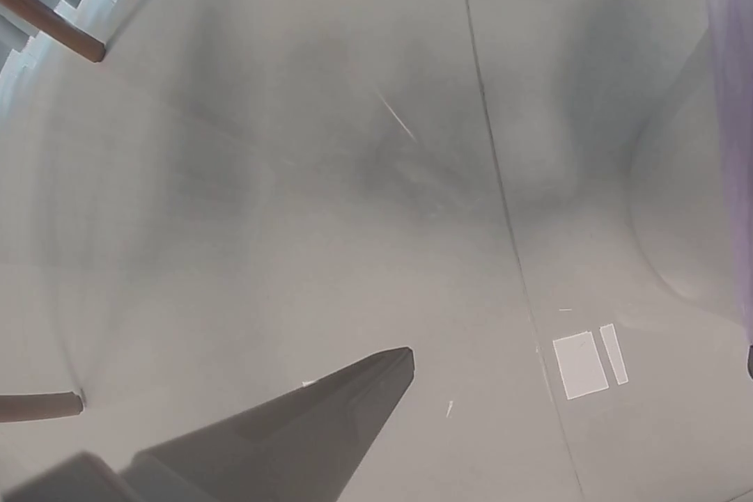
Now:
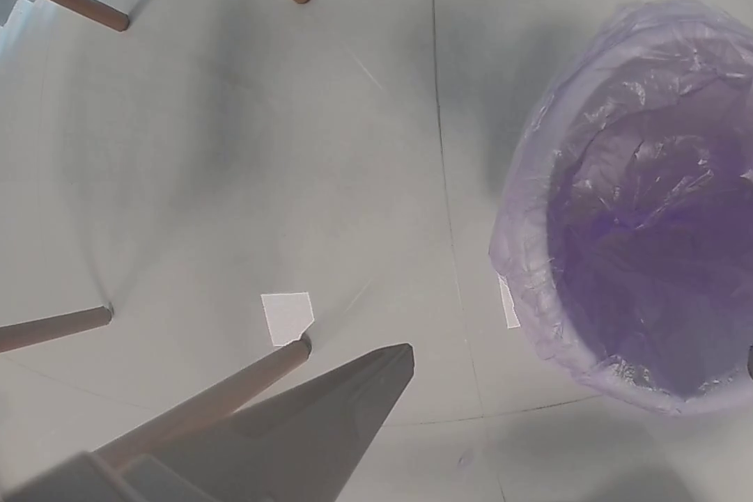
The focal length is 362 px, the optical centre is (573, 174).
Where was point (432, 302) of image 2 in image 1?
[500, 388]
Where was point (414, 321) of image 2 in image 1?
[475, 416]
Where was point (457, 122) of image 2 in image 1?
[510, 109]
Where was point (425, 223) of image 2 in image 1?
[478, 264]
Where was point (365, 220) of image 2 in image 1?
[384, 268]
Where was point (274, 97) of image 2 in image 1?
[257, 109]
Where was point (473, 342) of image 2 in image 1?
[573, 443]
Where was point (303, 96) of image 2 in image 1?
[293, 102]
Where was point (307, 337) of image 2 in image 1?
hidden
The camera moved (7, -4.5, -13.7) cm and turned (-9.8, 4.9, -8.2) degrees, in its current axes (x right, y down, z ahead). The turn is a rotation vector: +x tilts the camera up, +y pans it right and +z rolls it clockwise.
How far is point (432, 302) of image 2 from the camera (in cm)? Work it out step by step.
Match in image 1: (500, 388)
Lens distortion: too large to triangulate
Depth ≈ 38.0 cm
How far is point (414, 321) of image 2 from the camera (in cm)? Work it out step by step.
Match in image 1: (475, 416)
Lens distortion: too large to triangulate
Depth ≈ 37.5 cm
